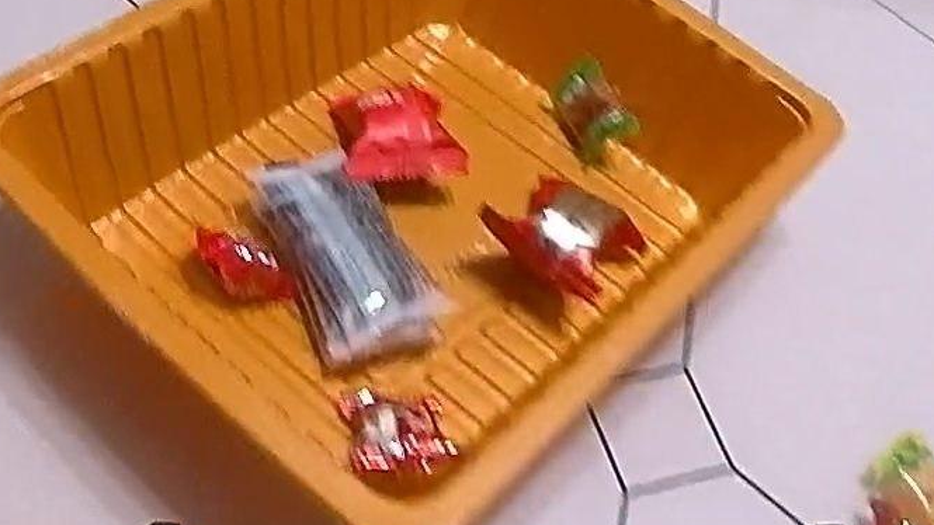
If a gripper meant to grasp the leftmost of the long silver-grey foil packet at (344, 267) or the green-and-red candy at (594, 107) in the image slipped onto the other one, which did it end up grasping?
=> the green-and-red candy
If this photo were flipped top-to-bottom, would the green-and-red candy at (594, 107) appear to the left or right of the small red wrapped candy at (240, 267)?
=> right
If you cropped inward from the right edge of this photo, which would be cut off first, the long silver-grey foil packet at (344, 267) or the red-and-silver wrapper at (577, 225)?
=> the red-and-silver wrapper
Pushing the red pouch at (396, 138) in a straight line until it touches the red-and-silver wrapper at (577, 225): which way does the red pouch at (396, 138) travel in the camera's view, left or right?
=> right
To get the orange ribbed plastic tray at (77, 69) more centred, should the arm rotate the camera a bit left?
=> yes
